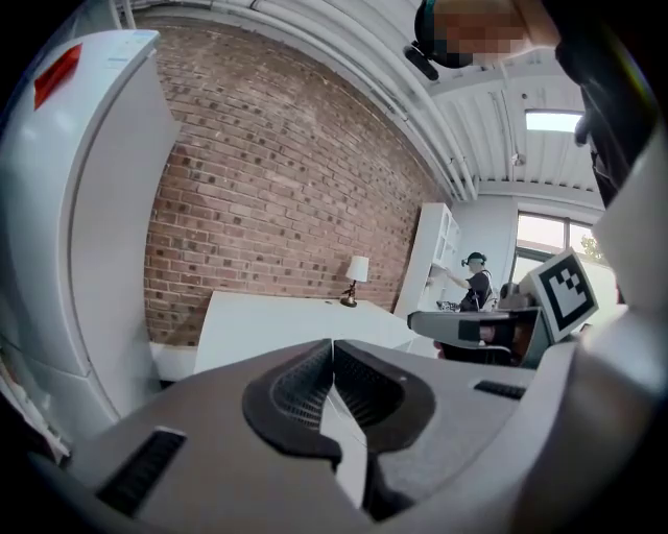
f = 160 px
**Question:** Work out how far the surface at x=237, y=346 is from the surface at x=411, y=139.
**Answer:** 223.1 centimetres

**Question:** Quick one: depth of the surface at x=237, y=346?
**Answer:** 43.5 centimetres

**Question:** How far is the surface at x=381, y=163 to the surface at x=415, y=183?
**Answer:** 64.4 centimetres

